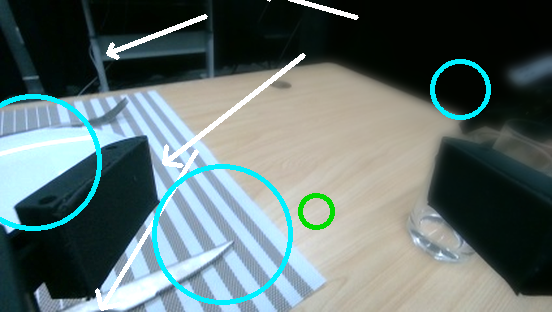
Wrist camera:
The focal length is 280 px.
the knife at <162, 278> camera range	220mm
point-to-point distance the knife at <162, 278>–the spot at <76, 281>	180mm
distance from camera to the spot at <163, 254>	243mm
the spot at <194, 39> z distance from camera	2167mm
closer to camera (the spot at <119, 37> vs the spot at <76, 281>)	The spot at <76, 281>
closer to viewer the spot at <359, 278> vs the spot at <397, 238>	The spot at <359, 278>
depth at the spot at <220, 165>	355mm
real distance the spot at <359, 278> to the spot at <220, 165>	203mm
